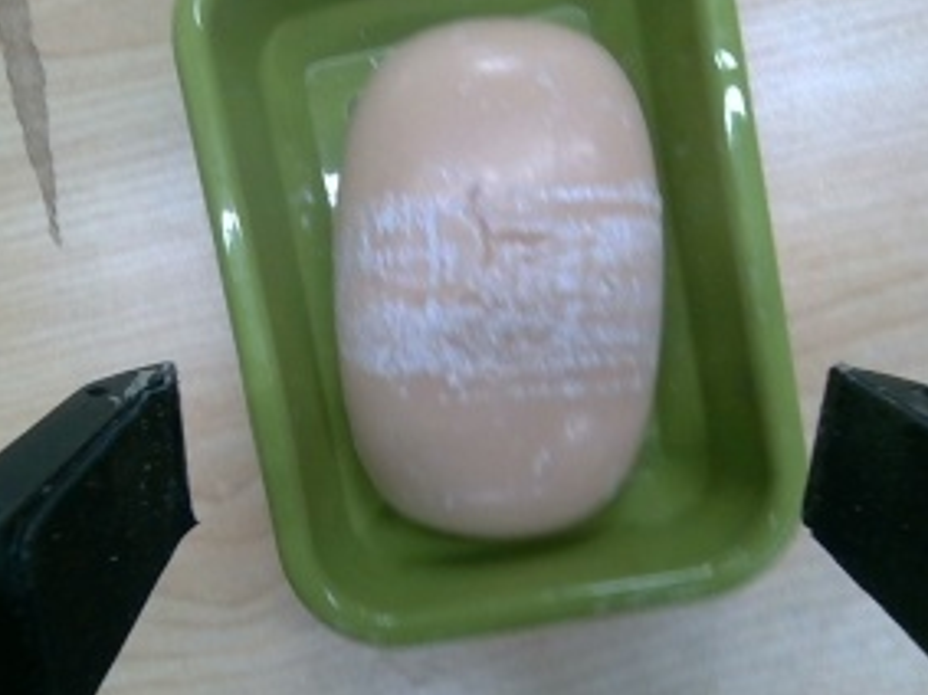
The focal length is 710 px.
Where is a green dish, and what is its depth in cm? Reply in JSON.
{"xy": [395, 581], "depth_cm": 13.3}
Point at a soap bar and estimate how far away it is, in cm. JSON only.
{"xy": [496, 247], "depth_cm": 11.5}
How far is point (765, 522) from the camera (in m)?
0.12
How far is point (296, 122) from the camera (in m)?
0.15
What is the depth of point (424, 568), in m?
0.14
